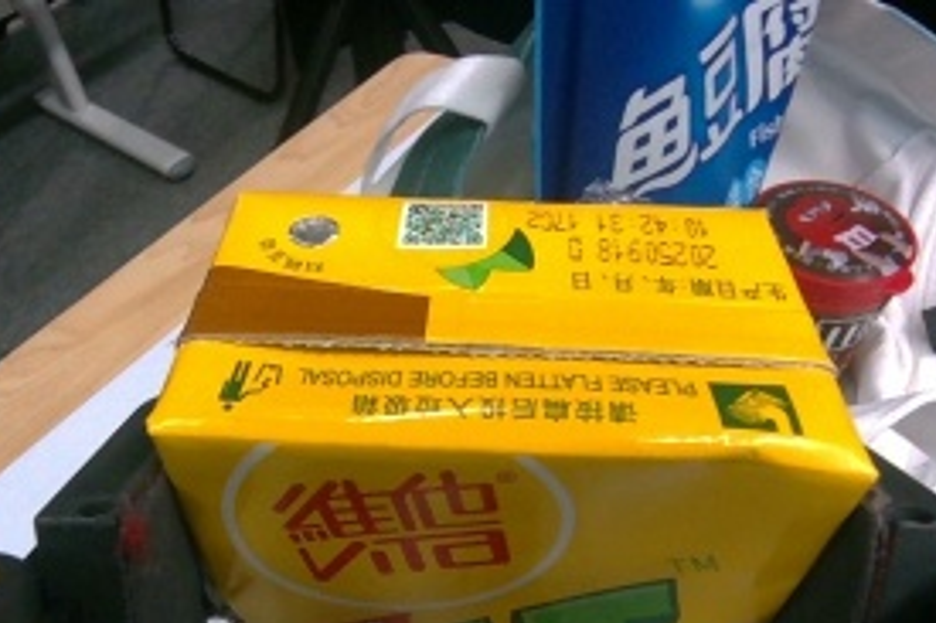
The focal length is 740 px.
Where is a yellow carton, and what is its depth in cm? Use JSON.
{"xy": [495, 512], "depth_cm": 7.6}
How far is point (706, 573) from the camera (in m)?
0.080
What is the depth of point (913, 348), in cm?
32.3
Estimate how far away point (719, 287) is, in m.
0.083
